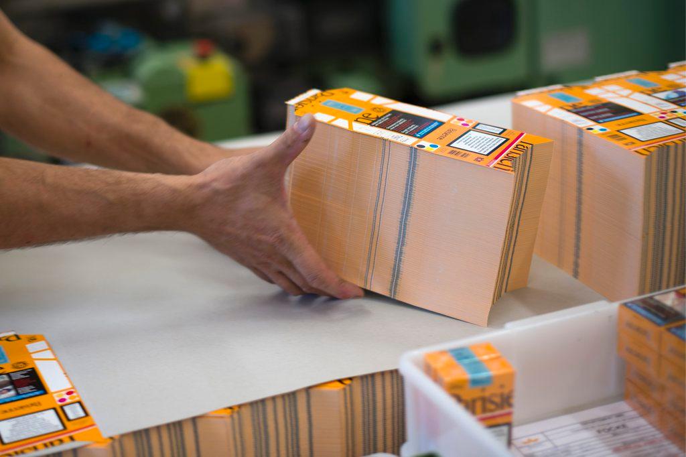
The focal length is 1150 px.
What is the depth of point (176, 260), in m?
1.241
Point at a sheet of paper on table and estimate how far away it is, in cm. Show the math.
Pixel: (593, 434)
Edges: (513, 437), (668, 439)
Size in pixels = sqrt((668 - 513)**2 + (439 - 437)**2) = 155 px
True size ~ 12.6 cm
Distance from the camera = focal length * true size / size in pixels = 1150 * 12.6 / 155 = 93.5 cm
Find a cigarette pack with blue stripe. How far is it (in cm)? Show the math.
Pixel: (478, 383)
Edges: (447, 350), (511, 433)
Size in pixels = sqrt((511 - 447)**2 + (433 - 350)**2) = 105 px
True size ~ 7.9 cm
Distance from the camera = focal length * true size / size in pixels = 1150 * 7.9 / 105 = 86.5 cm
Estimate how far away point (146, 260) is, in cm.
124.5
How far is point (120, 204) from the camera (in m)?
1.081
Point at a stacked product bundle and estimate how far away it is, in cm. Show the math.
Pixel: (418, 200)
Edges: (288, 121), (531, 251)
Size in pixels = sqrt((531 - 288)**2 + (251 - 121)**2) = 276 px
True size ~ 25.9 cm
Distance from the camera = focal length * true size / size in pixels = 1150 * 25.9 / 276 = 107.9 cm
